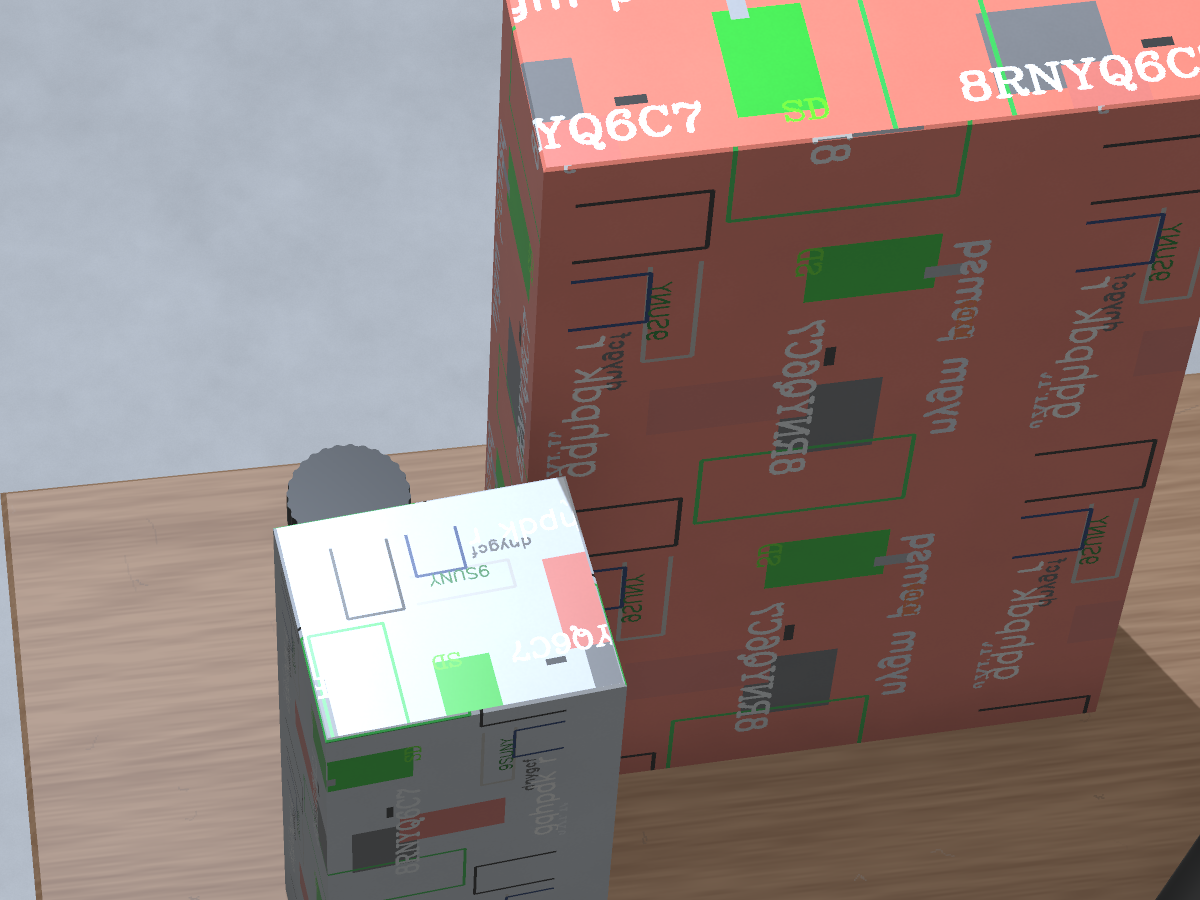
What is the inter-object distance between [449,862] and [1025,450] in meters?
0.201

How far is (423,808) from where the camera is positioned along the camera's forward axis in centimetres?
111.6

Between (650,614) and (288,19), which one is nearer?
(650,614)

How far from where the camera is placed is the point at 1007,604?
125.8 centimetres

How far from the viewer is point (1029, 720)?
1.317 meters

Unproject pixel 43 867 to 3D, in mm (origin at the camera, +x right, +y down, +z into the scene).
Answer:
(-167, 125, 1273)

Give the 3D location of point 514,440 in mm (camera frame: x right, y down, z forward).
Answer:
(-24, -3, 1179)

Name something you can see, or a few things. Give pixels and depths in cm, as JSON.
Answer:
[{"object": "box", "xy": [447, 702], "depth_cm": 108.5}]

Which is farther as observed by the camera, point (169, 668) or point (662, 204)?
point (169, 668)

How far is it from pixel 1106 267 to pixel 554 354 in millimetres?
149

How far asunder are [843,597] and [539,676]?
172 mm

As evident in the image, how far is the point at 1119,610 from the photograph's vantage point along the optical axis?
1.273m

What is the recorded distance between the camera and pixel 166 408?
2.418 meters

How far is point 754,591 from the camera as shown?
122.7 centimetres

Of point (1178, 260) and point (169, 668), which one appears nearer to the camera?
point (1178, 260)

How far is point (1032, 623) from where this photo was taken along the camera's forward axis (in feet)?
4.166

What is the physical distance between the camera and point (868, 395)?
1.156 m

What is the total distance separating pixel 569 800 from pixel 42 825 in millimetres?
220
